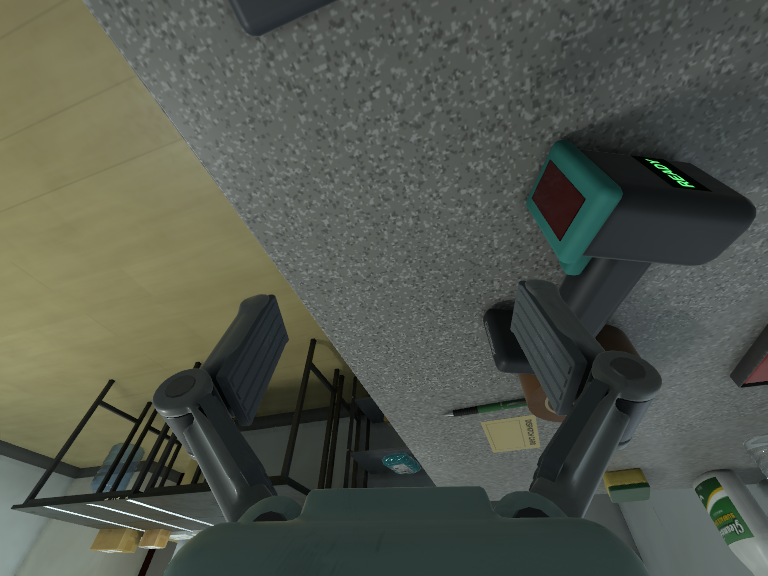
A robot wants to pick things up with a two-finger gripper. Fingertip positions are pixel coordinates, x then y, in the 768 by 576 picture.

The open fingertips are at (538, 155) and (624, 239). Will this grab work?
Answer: No

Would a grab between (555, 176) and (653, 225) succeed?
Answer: No

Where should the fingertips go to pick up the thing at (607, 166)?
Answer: [[596, 258], [685, 130]]

